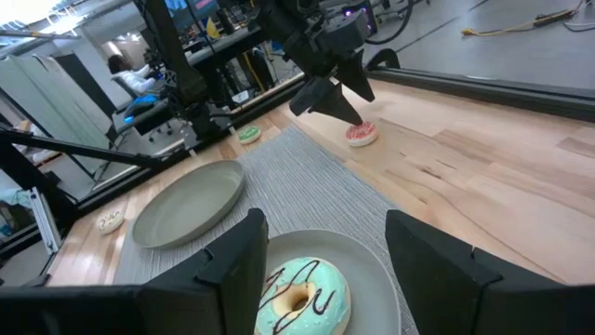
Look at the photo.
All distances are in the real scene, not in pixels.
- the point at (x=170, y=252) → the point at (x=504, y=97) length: 485 mm
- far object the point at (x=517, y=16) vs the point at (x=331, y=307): The point at (x=517, y=16)
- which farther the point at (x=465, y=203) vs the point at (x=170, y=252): The point at (x=170, y=252)
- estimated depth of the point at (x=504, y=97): 379 mm
